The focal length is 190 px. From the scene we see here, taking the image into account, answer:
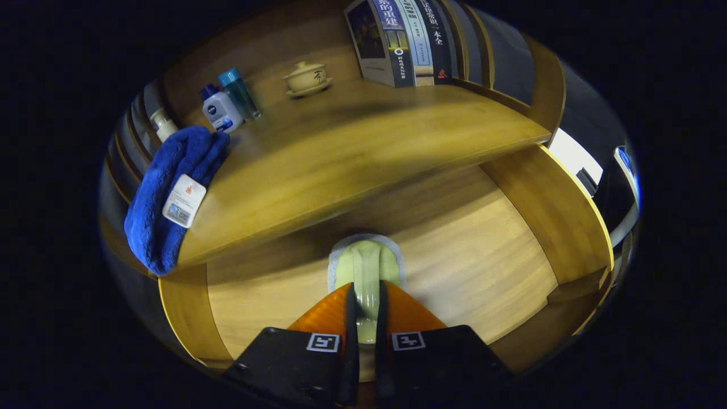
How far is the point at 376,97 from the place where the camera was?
0.183 metres

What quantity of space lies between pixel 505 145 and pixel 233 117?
1.260ft

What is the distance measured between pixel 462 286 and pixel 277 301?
0.657ft

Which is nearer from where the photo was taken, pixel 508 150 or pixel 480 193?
pixel 508 150

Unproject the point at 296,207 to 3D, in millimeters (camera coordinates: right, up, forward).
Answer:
(-39, 3, 97)

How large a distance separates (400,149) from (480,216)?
0.467ft

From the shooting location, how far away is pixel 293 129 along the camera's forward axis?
0.164 metres

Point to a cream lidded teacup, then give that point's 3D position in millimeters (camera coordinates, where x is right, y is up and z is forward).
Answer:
(306, 78), at (-98, 247, 209)

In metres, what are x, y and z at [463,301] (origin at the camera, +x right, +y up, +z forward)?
(0.094, -0.100, 0.144)

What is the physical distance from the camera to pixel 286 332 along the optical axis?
6.2 cm

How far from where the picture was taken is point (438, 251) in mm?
175

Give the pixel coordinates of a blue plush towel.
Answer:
[170, 193]

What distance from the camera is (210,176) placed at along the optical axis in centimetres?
13.9

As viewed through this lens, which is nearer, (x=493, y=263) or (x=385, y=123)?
(x=385, y=123)

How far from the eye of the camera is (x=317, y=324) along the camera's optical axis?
0.080m

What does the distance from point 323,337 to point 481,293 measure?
0.160m

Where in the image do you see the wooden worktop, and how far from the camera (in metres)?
(363,153), 0.114 metres

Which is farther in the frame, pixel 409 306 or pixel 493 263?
pixel 493 263

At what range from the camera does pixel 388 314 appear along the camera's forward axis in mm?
91

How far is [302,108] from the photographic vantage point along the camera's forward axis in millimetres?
209
